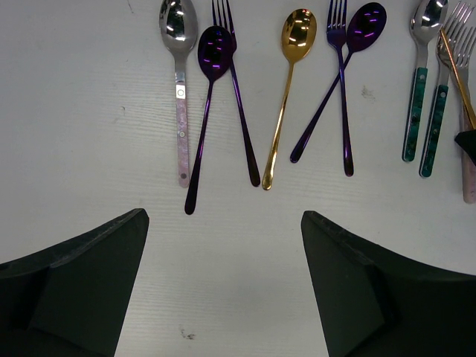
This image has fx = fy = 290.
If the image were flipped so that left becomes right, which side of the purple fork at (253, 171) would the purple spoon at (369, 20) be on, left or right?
left
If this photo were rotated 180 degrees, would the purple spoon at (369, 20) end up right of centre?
no
